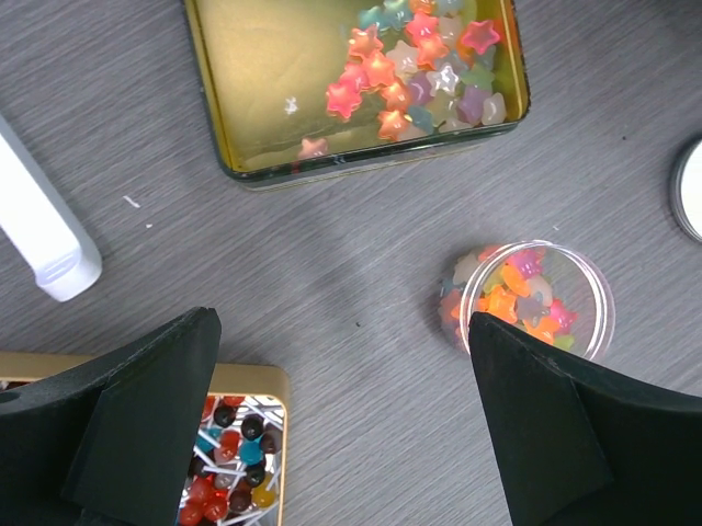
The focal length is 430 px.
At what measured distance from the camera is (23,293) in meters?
0.254

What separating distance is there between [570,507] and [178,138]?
10.41 inches

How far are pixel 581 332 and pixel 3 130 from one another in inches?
13.71

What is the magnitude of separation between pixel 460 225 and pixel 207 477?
0.223 m

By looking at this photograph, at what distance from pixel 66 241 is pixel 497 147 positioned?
26.8cm

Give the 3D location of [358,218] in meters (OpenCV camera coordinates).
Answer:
(0.004, -0.030, 0.277)

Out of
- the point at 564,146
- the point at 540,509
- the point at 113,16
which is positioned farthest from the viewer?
the point at 564,146

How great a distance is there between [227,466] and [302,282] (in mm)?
121

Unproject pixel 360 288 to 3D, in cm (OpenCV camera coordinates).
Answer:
(0.5, 1.5, 27.8)

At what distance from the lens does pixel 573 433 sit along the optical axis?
8.0cm

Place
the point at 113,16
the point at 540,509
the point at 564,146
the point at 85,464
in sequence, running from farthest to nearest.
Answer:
1. the point at 564,146
2. the point at 113,16
3. the point at 540,509
4. the point at 85,464

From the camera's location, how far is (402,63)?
265mm

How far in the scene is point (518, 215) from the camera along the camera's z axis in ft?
0.950

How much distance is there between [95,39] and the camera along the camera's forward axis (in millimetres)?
255

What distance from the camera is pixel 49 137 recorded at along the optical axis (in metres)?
0.253

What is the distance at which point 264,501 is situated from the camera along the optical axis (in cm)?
26.3

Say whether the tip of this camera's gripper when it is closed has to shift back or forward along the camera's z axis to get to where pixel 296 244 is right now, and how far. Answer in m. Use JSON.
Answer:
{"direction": "forward", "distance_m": 0.123}

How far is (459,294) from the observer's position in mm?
254

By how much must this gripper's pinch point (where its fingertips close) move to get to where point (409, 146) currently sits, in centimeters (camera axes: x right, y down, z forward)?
(3.5, -8.3, 8.6)

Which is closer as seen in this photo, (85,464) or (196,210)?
(85,464)

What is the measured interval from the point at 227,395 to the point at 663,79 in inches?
13.90

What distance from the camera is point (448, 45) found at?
26.4 cm

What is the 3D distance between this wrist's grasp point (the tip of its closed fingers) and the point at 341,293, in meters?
0.128

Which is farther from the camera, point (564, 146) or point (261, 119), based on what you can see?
point (564, 146)

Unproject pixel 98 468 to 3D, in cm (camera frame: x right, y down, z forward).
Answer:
(-4.6, 3.7, 7.8)

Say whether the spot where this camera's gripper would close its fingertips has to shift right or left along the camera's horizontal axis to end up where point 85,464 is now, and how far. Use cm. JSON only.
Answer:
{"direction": "left", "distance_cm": 4.3}
